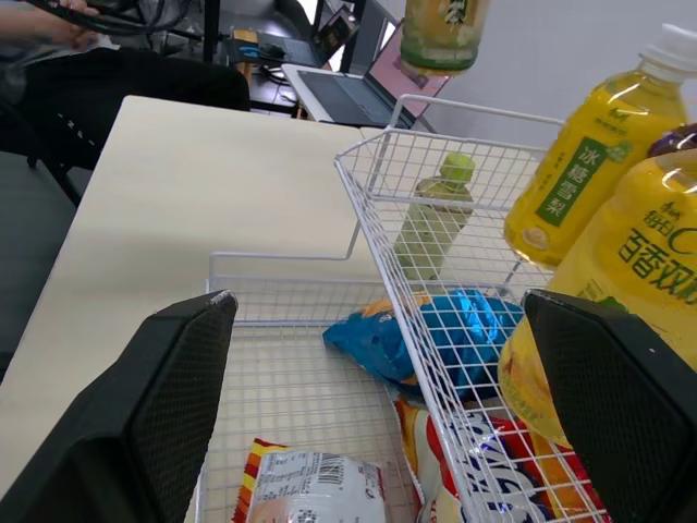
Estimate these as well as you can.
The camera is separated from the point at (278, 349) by 14.3 in.
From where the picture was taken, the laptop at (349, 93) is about 47.7 in away.
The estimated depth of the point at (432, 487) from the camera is 9.8 in.
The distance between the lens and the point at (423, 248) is 16.7 in.
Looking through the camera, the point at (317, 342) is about 14.8 in away.
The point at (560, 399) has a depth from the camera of 3.4 in.
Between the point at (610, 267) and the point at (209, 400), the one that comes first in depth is the point at (209, 400).
